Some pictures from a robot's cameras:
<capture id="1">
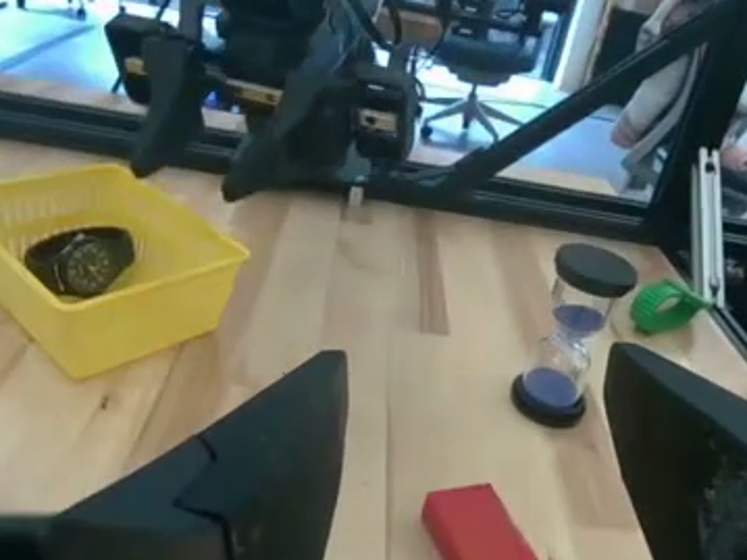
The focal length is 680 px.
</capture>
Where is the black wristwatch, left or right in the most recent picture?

left

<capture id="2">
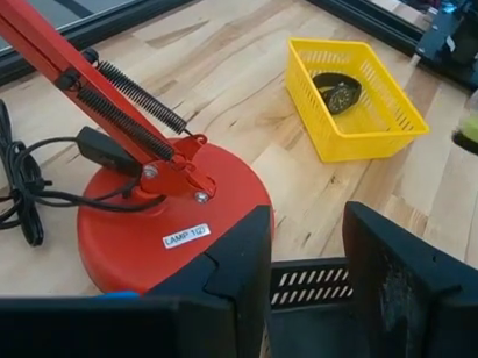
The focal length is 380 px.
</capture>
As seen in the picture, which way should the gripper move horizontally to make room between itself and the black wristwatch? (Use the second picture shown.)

left

